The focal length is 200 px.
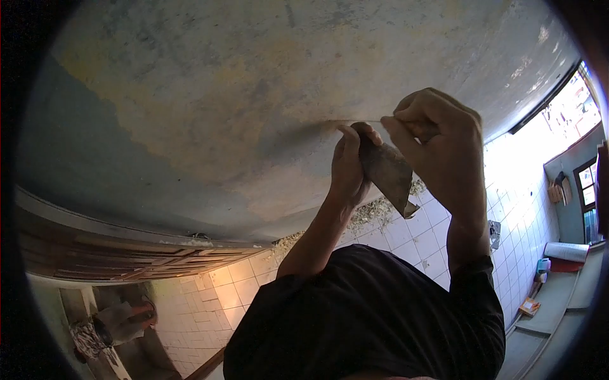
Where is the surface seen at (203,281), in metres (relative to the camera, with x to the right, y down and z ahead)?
(-0.975, 0.814, 1.416)

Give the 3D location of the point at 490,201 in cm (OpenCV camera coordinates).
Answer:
(190.0, 11.6, 142.6)

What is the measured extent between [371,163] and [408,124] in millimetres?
106

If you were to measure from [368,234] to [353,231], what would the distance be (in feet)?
0.40

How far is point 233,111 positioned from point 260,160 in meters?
0.13

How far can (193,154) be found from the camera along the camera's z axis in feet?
0.71

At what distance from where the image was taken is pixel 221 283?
1.39m

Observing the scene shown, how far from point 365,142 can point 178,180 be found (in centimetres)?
29.1

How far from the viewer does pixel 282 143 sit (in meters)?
0.29

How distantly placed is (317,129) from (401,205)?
0.549 ft

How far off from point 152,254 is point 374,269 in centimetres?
63.6

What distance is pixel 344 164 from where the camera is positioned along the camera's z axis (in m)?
0.29

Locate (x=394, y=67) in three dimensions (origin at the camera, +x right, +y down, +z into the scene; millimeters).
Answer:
(109, -164, 205)

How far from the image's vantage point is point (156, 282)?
4.617 ft

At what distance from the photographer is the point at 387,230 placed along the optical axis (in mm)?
1447

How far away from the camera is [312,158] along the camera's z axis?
0.38 m

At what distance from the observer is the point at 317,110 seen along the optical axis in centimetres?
24.7

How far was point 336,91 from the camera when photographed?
223 millimetres
